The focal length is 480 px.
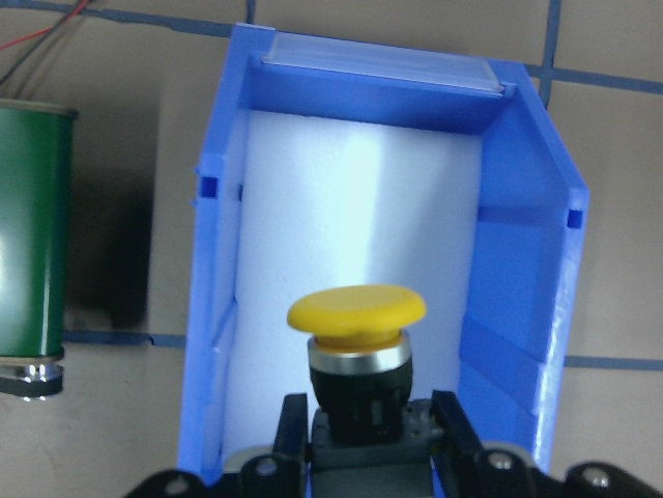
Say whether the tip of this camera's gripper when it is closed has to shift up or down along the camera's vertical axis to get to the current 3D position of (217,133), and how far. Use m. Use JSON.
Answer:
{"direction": "up", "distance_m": 0.115}

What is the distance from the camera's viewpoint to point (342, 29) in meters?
0.37

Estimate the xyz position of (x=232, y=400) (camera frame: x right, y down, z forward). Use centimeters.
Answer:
(-7.3, 11.0, 34.9)

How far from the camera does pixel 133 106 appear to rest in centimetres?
35.4

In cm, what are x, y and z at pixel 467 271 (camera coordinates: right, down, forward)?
(10.1, 1.7, 36.2)

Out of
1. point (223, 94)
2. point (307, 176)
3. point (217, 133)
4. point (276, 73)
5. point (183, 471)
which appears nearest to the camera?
point (183, 471)

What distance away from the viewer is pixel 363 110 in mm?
334

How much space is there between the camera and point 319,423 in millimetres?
137

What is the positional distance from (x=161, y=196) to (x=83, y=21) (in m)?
0.14

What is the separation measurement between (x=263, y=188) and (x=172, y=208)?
77 mm

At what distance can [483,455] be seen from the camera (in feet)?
0.37

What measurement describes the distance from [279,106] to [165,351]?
8.02 inches

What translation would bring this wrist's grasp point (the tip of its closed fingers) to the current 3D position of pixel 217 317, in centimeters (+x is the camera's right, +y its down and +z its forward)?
(-7.4, -2.1, 9.8)

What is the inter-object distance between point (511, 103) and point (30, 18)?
0.34 meters

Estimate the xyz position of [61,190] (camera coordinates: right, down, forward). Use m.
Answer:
(-0.166, -0.036, 0.293)

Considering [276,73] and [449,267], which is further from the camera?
[449,267]

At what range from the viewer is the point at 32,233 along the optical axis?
11.35 inches

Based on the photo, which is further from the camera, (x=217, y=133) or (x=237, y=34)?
(x=237, y=34)

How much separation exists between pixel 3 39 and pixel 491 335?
401 mm

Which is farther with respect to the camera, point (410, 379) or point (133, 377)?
point (133, 377)

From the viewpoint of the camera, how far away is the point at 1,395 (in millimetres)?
362

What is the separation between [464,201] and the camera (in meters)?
0.36

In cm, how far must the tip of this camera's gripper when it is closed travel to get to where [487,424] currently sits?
19.8

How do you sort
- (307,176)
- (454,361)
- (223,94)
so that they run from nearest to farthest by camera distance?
(223,94) < (307,176) < (454,361)

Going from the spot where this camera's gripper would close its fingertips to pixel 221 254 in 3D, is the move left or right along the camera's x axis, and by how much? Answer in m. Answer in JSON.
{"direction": "left", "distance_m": 0.070}

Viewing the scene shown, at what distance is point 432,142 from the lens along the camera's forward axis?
0.35m

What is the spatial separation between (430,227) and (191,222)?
0.18 metres
